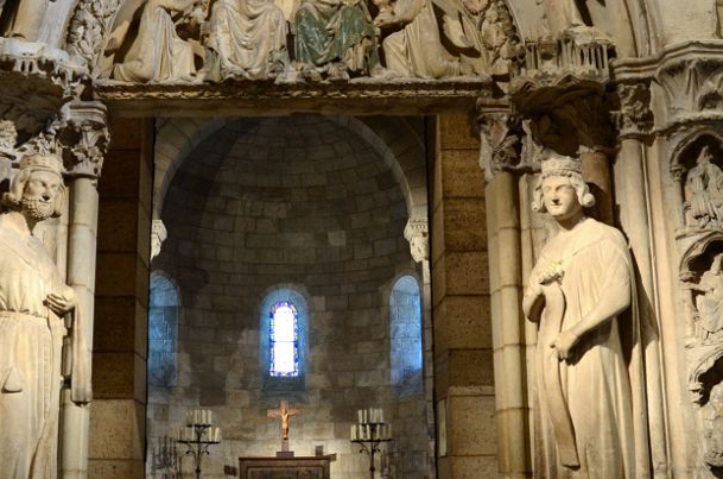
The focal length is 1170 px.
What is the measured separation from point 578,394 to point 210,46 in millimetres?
2273

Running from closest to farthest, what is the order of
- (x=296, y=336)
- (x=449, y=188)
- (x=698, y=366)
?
1. (x=698, y=366)
2. (x=449, y=188)
3. (x=296, y=336)

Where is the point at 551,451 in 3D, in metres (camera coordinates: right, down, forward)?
(0.74, 0.82, 4.66)

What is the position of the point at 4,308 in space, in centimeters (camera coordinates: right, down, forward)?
(-137, 26, 450)

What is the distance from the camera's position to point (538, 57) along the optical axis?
504 cm

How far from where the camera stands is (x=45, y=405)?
4553mm

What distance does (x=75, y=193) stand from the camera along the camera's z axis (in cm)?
525

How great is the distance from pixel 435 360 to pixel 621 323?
193 centimetres

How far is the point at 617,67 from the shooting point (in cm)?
486

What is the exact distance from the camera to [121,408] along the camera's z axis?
623 cm

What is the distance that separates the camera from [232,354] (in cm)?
1419

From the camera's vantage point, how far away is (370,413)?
13.0 m

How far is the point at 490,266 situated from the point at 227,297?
895cm

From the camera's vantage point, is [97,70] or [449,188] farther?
[449,188]

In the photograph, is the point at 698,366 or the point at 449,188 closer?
the point at 698,366

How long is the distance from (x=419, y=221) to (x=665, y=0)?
19.6ft

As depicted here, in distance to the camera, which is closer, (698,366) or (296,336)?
(698,366)

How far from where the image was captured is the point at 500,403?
530cm

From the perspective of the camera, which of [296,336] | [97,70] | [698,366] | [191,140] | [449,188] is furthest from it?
[296,336]

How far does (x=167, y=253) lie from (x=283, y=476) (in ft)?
9.42

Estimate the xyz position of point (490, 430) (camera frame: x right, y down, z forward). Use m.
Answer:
(0.67, 0.99, 6.18)

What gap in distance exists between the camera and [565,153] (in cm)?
518

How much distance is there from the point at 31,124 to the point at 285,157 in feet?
29.2
